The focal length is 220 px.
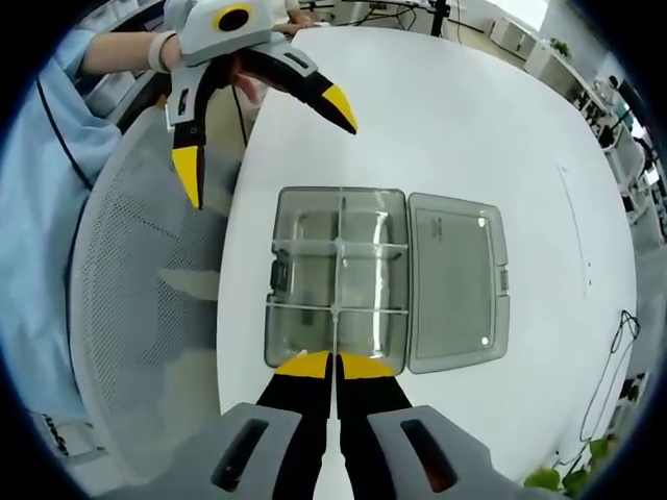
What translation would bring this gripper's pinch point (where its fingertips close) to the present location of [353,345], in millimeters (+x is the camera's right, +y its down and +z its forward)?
(15, 27, 77)

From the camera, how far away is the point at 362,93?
28.1cm

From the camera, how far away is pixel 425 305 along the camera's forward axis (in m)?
0.180

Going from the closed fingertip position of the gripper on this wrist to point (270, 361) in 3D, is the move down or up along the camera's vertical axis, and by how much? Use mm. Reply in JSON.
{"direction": "down", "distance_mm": 26}

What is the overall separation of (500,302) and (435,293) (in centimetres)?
8.0

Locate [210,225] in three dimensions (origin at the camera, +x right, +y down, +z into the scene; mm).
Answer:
(-168, -40, 264)

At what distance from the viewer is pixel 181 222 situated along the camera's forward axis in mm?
233

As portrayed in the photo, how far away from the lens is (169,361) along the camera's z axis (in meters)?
0.190

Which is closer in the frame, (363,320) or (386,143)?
(363,320)

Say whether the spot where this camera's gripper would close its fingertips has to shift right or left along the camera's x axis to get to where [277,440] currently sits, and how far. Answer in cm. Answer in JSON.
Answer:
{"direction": "left", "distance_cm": 1.9}

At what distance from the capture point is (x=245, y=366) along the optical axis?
0.204 metres

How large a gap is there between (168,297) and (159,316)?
2.8cm

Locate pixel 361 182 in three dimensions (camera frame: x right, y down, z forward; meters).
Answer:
(0.031, -0.082, 0.242)

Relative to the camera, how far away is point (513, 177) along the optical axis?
9.17 inches

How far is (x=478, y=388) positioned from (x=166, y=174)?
0.442 meters

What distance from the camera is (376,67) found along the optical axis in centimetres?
30.1

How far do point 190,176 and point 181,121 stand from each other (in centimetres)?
4.7

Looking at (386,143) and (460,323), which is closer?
(460,323)

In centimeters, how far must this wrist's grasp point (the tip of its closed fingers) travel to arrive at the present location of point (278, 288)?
8.5

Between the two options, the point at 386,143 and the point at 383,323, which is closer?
the point at 383,323

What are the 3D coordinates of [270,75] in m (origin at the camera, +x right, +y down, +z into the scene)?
(-0.059, -0.165, 0.147)

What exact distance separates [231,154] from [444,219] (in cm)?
28.1

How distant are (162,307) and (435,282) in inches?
12.41

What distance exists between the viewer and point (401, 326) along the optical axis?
0.585 feet

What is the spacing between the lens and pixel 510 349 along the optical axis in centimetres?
18.4
